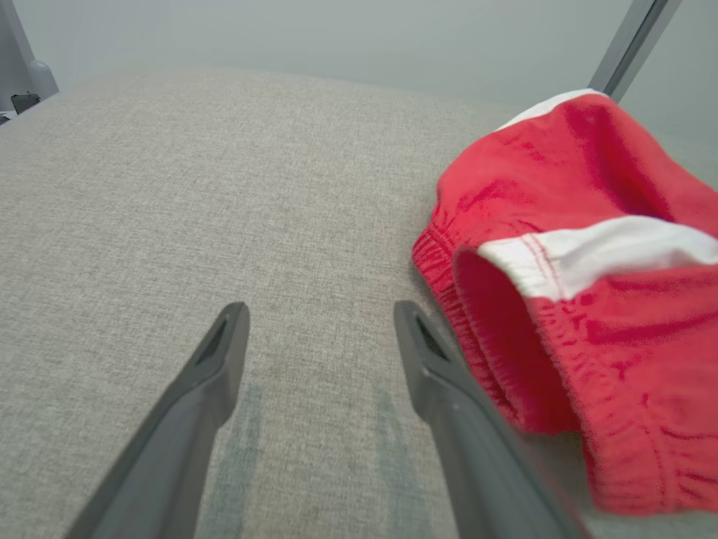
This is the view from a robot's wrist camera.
Input: With the surface at 102,510 as zero, what's the depth of the surface at 114,92 in mm?
Output: 230 mm
Input: Give me the range from the camera to the surface at 113,120. (Unit: mm)
Output: 247 mm
Input: hey which is further back, the surface at 374,275 or the surface at 218,108
Output: The surface at 218,108
Input: At what distance from the camera does the surface at 572,66 appear in mm?
Output: 557 mm
Input: Please tell me the depth of the surface at 7,480 as seen from the camera. (Unit: mm)
Output: 105 mm
Input: What's the as-the-crow-flies distance from the surface at 113,120 to the surface at 572,66 in mm?
Output: 613 mm
